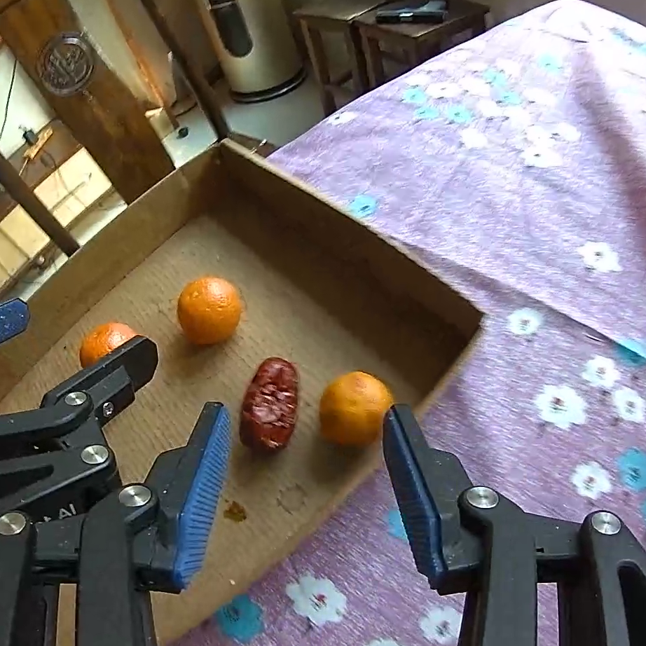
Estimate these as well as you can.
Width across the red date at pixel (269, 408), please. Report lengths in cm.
2.5
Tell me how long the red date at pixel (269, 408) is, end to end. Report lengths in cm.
4.3
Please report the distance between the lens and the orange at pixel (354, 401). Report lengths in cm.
17.6
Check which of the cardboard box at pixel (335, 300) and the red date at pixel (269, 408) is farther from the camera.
cardboard box
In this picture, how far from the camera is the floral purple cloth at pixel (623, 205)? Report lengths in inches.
8.9
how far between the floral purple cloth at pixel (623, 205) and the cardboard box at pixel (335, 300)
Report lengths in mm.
207
